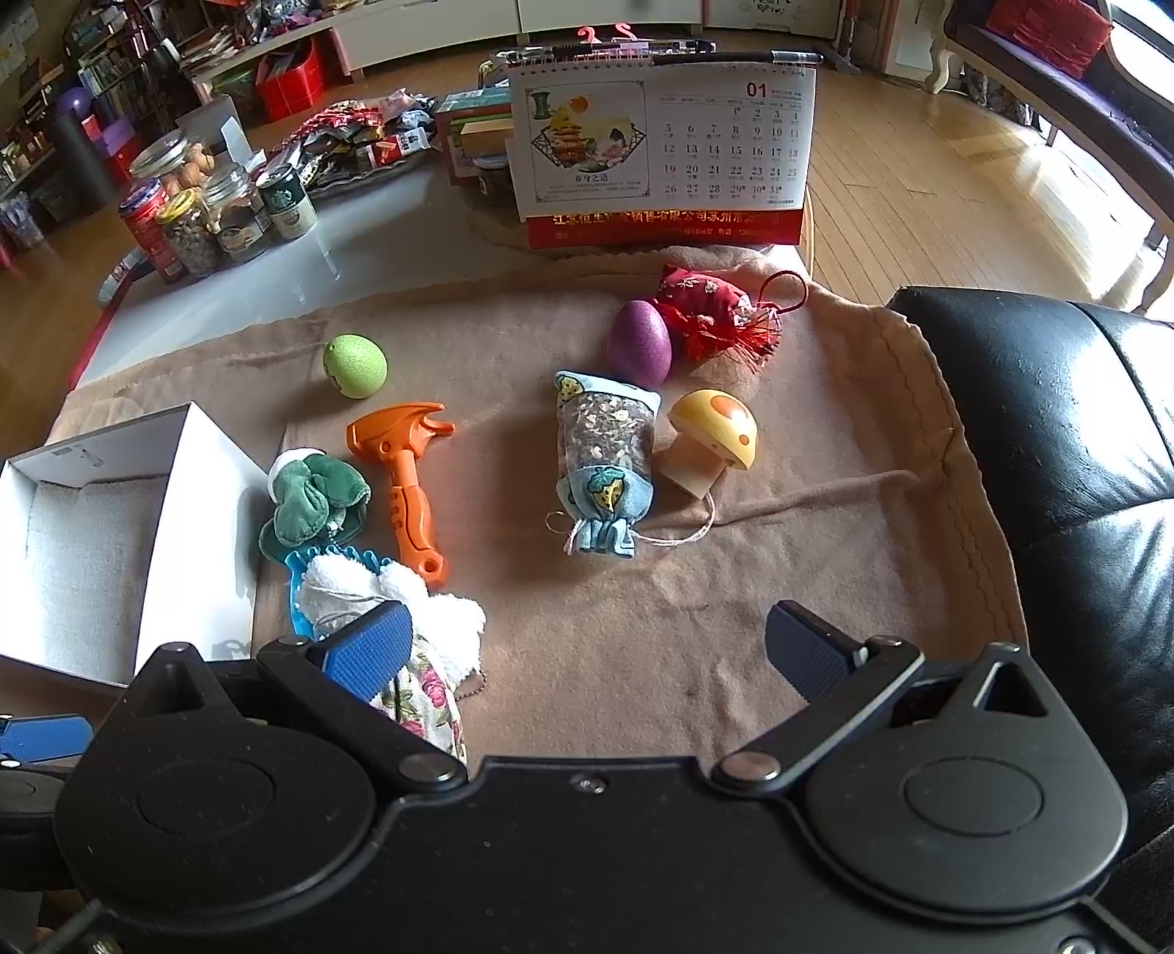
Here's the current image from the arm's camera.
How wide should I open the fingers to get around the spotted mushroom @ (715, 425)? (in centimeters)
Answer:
~4.9 centimeters
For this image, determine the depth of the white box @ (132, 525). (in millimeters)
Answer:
~297 millimeters
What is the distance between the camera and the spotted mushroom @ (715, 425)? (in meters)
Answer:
~0.304 meters
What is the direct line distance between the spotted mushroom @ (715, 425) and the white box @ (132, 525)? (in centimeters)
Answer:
~41.6 centimeters
